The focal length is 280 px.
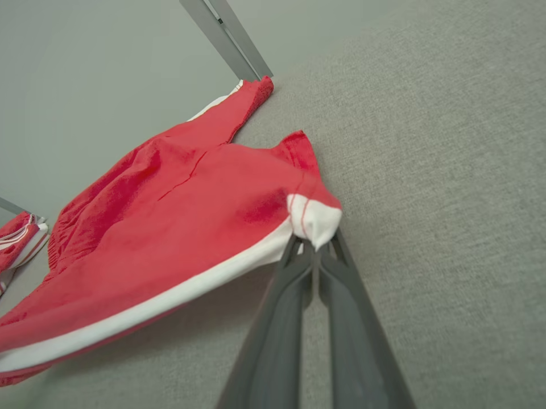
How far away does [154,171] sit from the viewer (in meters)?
0.328

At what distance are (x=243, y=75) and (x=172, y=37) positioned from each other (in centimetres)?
16.2

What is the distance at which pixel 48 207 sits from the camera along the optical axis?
1073 millimetres

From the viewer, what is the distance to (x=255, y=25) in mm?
581

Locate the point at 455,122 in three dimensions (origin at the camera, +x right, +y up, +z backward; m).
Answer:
(0.111, 0.050, -0.159)

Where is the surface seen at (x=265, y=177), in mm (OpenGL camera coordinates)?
(-4, 19, -197)

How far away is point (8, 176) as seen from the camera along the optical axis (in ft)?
3.137

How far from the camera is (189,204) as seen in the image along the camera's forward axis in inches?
9.57

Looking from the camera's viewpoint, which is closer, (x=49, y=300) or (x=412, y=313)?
(x=412, y=313)

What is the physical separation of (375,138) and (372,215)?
0.202ft

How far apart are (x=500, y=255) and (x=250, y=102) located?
267mm

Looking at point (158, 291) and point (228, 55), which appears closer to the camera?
point (158, 291)

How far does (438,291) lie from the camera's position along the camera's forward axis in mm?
120

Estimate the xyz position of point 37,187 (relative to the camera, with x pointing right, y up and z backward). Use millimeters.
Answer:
(-776, 56, -994)

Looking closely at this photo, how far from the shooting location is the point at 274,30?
22.98 inches

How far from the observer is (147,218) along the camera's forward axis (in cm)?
26.8

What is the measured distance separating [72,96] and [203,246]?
2.454ft

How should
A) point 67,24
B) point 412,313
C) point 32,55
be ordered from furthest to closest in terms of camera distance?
1. point 32,55
2. point 67,24
3. point 412,313

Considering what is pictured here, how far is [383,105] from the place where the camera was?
0.201 meters

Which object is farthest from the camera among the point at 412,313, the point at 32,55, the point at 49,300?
the point at 32,55

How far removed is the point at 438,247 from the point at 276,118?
197mm

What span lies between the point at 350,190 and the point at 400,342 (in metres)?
0.091

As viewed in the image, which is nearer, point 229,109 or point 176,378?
point 176,378
